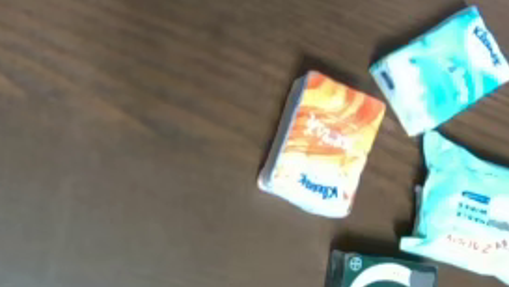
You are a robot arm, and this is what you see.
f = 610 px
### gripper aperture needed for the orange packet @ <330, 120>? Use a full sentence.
The real-world width of the orange packet @ <330, 120> is close to 2.2 in.

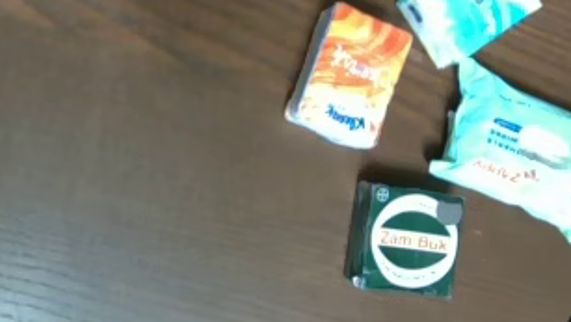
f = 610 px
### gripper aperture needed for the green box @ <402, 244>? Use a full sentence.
The real-world width of the green box @ <402, 244> is close to 2.5 in.

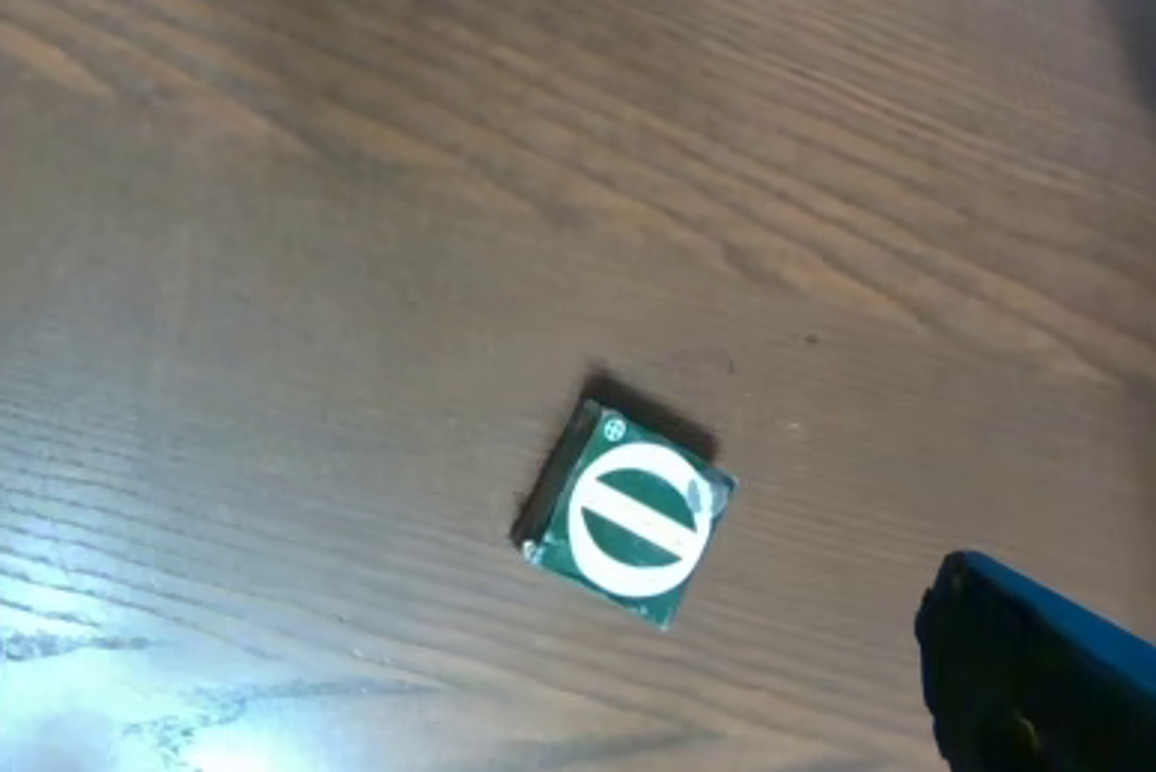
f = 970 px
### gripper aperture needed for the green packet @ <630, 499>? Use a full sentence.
The real-world width of the green packet @ <630, 499> is close to 2.7 in.

